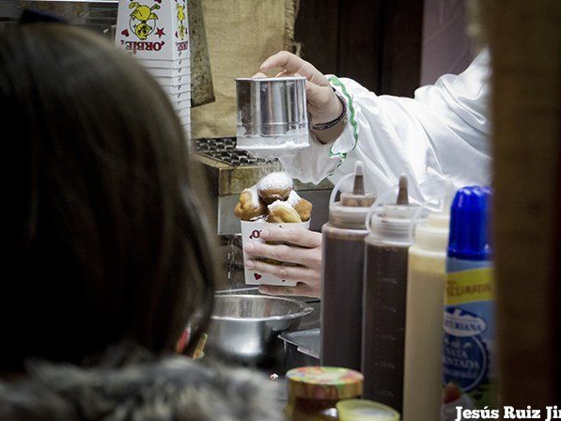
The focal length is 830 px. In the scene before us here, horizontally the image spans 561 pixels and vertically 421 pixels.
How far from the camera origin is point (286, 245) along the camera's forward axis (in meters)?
2.06

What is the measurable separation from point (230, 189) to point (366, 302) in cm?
177

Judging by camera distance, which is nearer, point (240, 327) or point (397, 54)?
point (240, 327)

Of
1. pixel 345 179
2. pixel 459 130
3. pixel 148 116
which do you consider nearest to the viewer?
pixel 148 116

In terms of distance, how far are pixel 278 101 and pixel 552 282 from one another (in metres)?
1.33

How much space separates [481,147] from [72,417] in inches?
96.1

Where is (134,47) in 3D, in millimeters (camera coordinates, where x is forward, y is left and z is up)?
(2016, 353, 395)

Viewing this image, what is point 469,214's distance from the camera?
101 cm

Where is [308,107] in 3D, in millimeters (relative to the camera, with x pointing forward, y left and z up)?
(2541, -86, 313)

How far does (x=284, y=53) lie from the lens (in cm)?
241

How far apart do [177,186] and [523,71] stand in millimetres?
339

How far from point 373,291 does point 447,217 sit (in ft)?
0.49

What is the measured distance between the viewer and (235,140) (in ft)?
11.2

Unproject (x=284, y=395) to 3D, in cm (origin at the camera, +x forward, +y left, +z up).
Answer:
(139, -1, -31)

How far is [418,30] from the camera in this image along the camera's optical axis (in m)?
4.43

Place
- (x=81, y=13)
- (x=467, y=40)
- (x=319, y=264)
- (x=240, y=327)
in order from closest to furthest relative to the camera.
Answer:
(x=240, y=327), (x=319, y=264), (x=81, y=13), (x=467, y=40)

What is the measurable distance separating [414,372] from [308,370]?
5.4 inches

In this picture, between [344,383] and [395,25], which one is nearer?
[344,383]

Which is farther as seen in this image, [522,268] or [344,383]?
[344,383]

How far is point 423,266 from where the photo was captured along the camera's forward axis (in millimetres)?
1061

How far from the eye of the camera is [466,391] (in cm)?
101

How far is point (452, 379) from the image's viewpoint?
3.36 feet

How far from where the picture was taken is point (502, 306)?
24.9 inches
